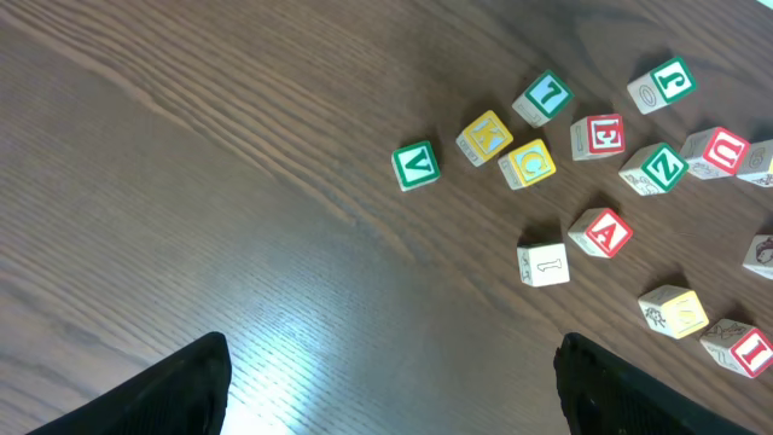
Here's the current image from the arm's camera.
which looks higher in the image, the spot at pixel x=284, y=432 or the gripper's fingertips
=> the gripper's fingertips
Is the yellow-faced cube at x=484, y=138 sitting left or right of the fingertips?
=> right
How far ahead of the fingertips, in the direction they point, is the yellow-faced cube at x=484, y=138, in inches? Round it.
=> 9 in
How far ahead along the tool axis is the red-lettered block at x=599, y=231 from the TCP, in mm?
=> 200 mm
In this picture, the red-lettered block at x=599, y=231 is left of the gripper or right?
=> right
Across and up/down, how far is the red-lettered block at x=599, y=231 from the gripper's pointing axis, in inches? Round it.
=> right by 6 in, down by 3 in
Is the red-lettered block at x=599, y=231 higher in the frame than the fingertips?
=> yes
